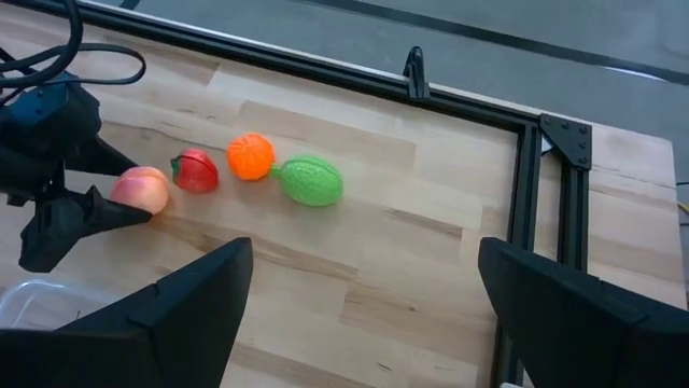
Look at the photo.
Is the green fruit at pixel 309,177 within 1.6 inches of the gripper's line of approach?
no

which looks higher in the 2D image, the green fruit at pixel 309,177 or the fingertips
In the 2D image, the green fruit at pixel 309,177 appears higher than the fingertips.

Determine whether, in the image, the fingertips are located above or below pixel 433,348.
In the image, the fingertips are above pixel 433,348.

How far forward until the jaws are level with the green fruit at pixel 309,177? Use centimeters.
Estimated 24.7 centimeters.

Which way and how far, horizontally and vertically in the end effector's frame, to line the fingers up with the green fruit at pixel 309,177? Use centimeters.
The gripper should go 4.5 centimeters left and 5.6 centimeters down.

